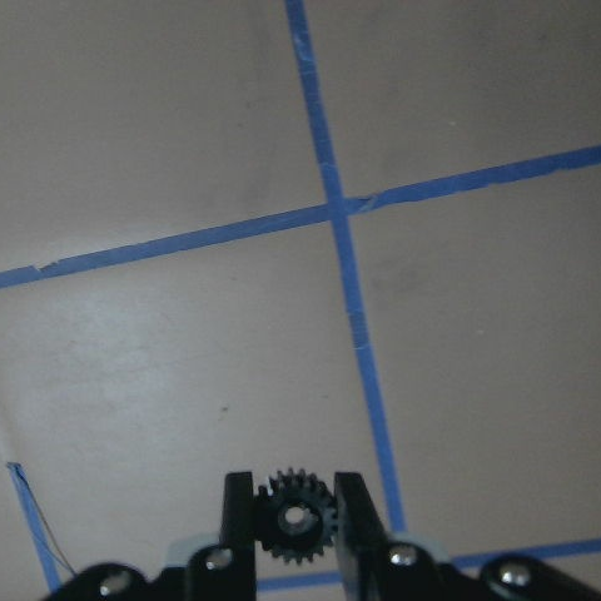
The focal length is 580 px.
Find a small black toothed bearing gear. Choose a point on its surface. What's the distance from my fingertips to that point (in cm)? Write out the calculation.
Where the fingertips would meet: at (293, 510), depth ≈ 16.0 cm
Small black toothed bearing gear: at (279, 512), depth ≈ 13.6 cm
Ahead = object depth - fingertip depth = 13.6 - 16.0 = -2.4 cm
Right of the fingertips ≈ -0.5 cm
Down from the fingertips ≈ -0.8 cm
Straight-line distance = sqrt(ahead^2 + right^2 + down^2) = sqrt((-2.4)^2 + (-0.5)^2 + (-0.8)^2) = 2.6 cm
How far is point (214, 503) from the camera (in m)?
0.389
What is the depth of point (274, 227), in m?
0.344
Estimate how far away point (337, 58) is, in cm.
31.9
